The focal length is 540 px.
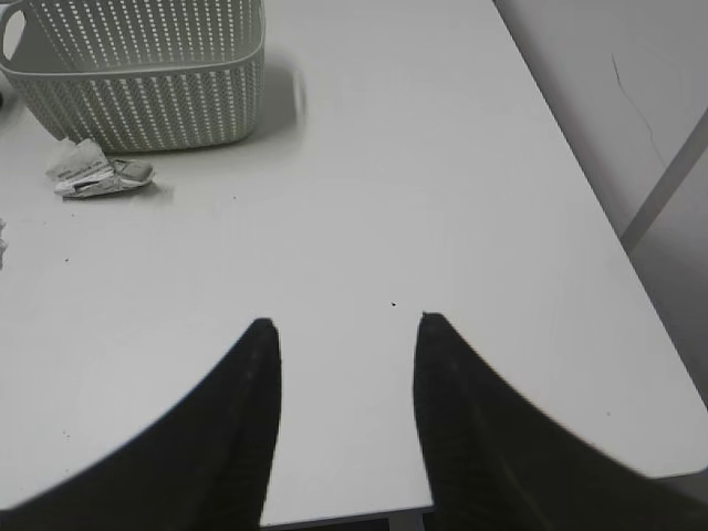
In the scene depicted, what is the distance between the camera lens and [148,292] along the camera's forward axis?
391mm

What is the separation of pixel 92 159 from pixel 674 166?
0.45 meters

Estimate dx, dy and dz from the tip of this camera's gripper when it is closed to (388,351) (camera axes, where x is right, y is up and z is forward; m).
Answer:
(0.023, -0.046, 0.245)

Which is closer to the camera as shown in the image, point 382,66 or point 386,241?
point 386,241

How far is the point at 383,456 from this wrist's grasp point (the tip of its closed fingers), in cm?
22.7

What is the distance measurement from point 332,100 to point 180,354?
289mm

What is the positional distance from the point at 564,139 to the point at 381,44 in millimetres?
223

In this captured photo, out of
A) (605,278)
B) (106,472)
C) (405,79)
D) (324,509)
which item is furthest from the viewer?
(405,79)

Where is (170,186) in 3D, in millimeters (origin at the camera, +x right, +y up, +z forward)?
(-155, 49, 456)

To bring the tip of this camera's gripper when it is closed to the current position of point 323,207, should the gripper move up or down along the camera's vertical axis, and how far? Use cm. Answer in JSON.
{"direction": "up", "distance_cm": 5.6}

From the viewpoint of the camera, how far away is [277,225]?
43.2 cm

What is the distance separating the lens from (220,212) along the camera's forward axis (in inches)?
17.28

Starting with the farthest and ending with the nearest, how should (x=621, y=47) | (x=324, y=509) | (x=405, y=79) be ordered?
(x=405, y=79)
(x=621, y=47)
(x=324, y=509)

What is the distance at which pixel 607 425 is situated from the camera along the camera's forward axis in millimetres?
340

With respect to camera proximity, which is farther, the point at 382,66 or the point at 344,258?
the point at 382,66

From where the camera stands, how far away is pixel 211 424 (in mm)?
77

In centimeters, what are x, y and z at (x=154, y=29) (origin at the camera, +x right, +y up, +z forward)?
(-19.5, 20.8, 52.8)

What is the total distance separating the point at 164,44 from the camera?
1.770 ft

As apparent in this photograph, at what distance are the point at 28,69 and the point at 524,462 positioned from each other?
20.04 inches

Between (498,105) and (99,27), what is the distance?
15.20 inches

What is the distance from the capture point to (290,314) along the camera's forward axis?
1.252 ft

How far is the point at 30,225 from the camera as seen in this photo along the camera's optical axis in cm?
42.7

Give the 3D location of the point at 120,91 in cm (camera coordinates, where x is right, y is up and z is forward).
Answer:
(-17.9, 11.6, 41.4)

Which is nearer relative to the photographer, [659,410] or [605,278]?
[659,410]

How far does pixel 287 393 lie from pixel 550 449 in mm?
292

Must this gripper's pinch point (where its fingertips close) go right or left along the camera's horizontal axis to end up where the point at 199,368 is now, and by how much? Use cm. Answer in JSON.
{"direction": "left", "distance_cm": 10.1}

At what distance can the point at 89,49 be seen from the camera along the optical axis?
0.52m
